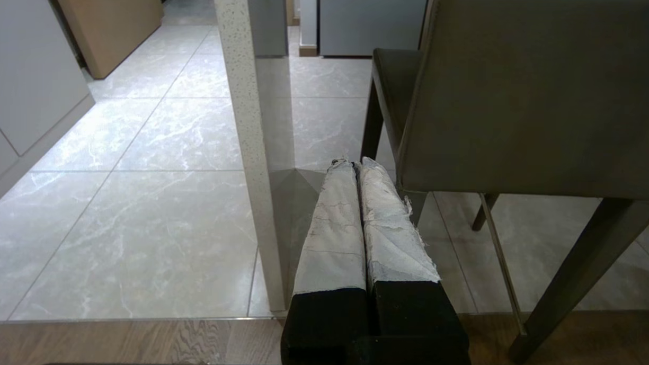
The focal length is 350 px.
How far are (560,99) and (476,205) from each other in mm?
883

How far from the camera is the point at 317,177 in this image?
4.249ft

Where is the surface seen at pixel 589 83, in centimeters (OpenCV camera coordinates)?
(27.1, -10.1, 35.1)

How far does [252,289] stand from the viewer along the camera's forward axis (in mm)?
923

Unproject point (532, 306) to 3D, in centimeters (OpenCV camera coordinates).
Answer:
(55.4, 33.1, 90.1)

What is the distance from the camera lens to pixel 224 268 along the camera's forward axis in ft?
3.195

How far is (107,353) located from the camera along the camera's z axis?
2.588 ft

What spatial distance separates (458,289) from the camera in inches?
36.82

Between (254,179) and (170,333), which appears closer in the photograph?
(254,179)

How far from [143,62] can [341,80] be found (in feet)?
3.984

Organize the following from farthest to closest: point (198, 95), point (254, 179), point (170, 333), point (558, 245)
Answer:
point (198, 95), point (558, 245), point (170, 333), point (254, 179)

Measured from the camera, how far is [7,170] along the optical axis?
1200mm

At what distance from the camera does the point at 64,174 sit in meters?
1.274

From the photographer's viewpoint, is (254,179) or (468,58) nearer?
(468,58)

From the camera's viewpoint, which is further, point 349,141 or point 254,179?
point 349,141

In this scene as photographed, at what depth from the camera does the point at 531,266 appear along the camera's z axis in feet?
3.270

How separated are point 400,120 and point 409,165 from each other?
0.134m

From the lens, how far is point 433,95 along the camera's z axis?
0.369m

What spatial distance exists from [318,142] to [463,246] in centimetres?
71.7

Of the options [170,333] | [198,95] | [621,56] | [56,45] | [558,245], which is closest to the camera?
[621,56]

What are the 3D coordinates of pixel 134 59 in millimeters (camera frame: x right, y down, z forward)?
(-1177, -760, 2127)

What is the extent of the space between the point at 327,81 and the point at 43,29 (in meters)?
1.263

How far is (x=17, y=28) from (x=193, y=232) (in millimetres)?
1038
